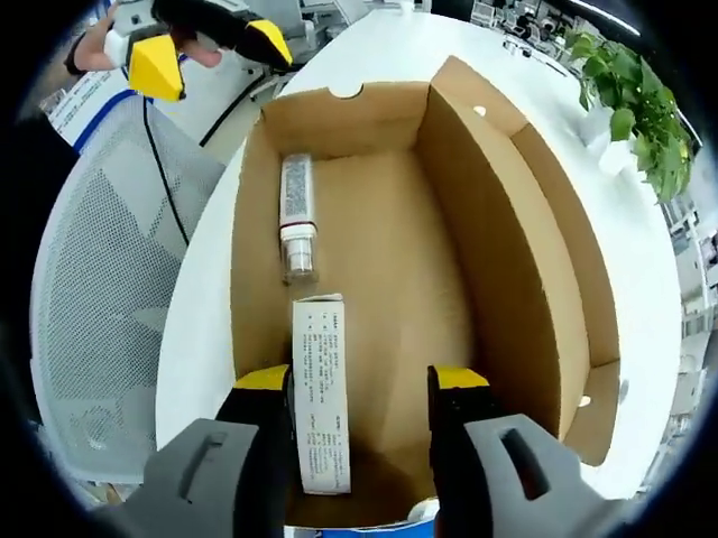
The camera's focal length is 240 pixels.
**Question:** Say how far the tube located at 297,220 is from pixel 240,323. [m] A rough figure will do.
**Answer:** They're about 0.10 m apart.

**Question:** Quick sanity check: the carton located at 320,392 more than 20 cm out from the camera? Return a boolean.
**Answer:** False

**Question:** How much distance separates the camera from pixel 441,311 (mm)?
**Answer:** It's roughly 178 mm from the lens.

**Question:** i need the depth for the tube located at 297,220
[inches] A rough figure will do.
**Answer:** It's roughly 7 in from the lens.

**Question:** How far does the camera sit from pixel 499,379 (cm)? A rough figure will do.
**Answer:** Looks like 13 cm.

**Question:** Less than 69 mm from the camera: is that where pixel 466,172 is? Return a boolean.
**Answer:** False

